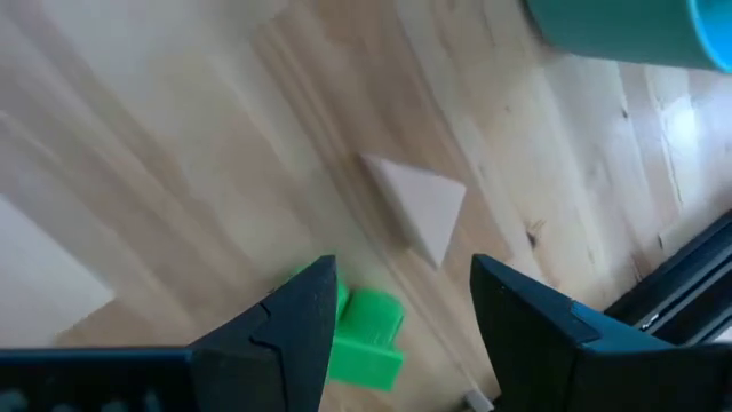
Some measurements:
<question>Guess how far pixel (253, 171) is from the lens. Use mm.</question>
<answer>Around 162 millimetres</answer>
<question>Guess how far pixel (337, 24) is from the lens. Use mm.</question>
<answer>Around 153 millimetres</answer>
<question>Guess how far pixel (283, 38) is from the lens. Use mm.</question>
<answer>Around 150 millimetres</answer>
<question>Guess how far pixel (495, 316) is from the lens. Use mm.</question>
<answer>Around 88 millimetres</answer>
<question>Guess how far pixel (602, 140) is from the lens. Use mm.</question>
<answer>Around 213 millimetres</answer>
<question>Guess how far pixel (268, 132) is from the lens. Use mm.</question>
<answer>Around 158 millimetres</answer>
<question>How far into the scene is pixel (94, 78), counting from the camera? Use mm.</question>
<answer>Around 136 millimetres</answer>
<question>Can you estimate how far pixel (268, 132) is from pixel (283, 38)? Use mm.</question>
<answer>Around 38 millimetres</answer>
